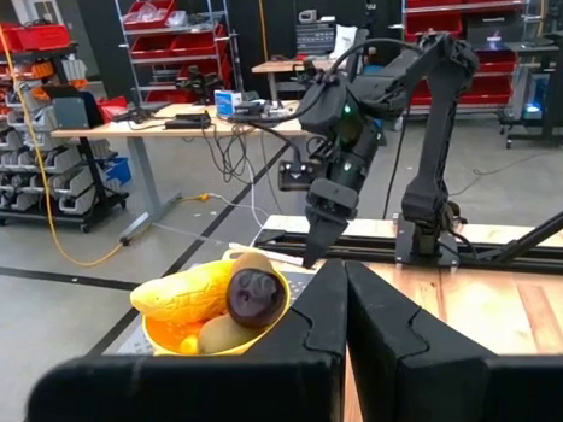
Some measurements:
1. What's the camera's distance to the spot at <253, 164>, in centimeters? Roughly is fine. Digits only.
370
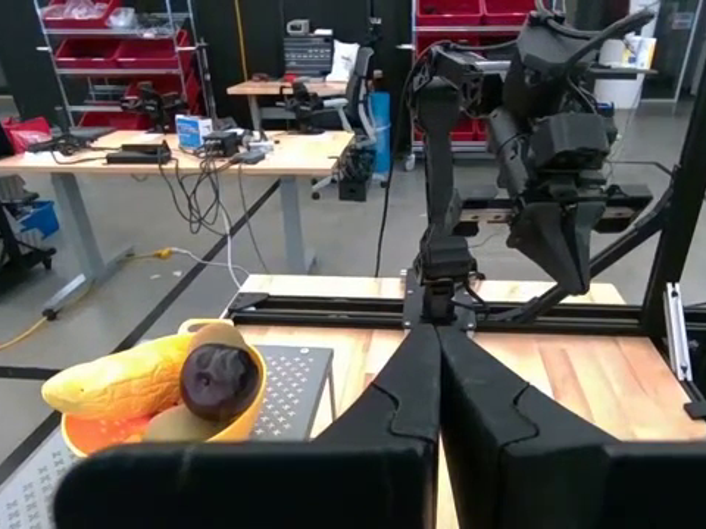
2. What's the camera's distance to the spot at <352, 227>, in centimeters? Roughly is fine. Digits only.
340
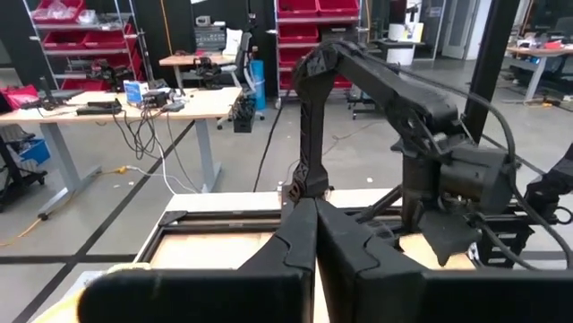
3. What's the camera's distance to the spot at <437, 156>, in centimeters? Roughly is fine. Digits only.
36
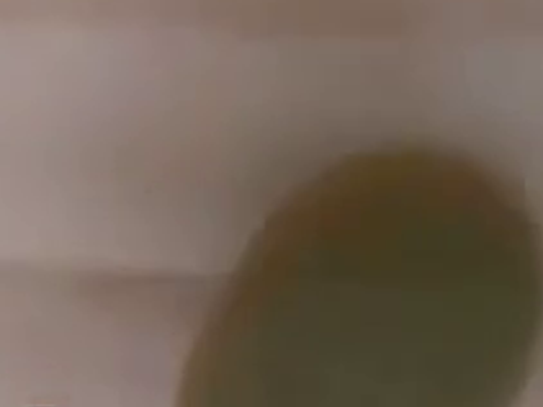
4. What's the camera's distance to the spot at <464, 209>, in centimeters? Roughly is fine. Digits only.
16
